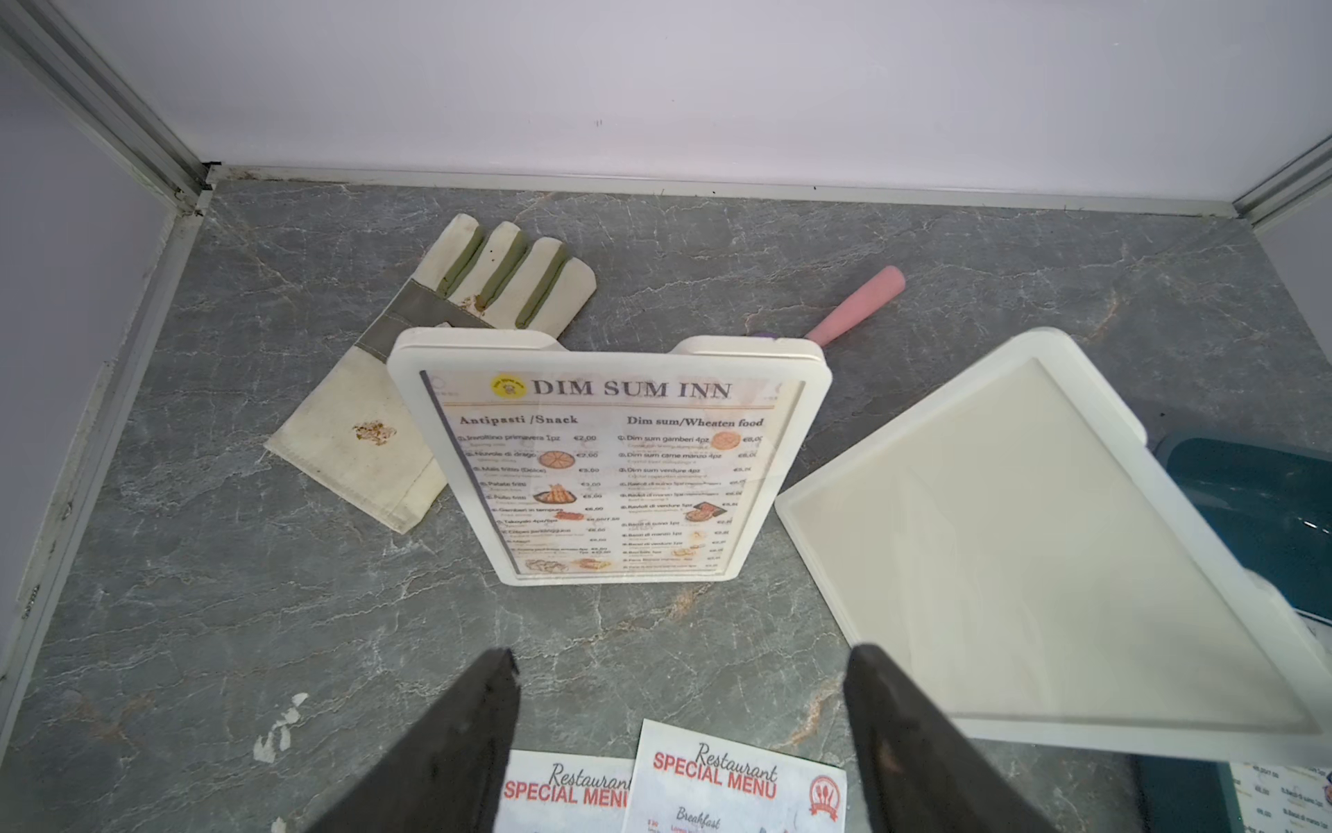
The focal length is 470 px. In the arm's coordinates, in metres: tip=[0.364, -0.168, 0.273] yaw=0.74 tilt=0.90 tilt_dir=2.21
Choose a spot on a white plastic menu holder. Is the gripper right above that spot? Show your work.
White plastic menu holder: pixel (617, 461)
Where the gripper would land: (629, 646)
Offset right in the image ≈ -0.013 m
Offset up in the image ≈ 0.078 m
Image right, in the arm's axes = (cos(yaw), sin(yaw)) = (cos(0.74), sin(0.74)) = (0.738, 0.674)
Image up, in the arm's axes = (-sin(yaw), cos(yaw)) = (-0.674, 0.738)
Move = offset right × image right + offset up × image up = -0.013 × (0.738, 0.674) + 0.078 × (-0.674, 0.738) = (-0.062, 0.049) m
Goal = tip + move = (0.364, -0.168) + (-0.062, 0.049) = (0.302, -0.119) m
Length of the move = √((-0.062)² + 0.049²) = 0.079 m
Lined up (within 0.02 m)? 0.079 ≥ 0.02, so no
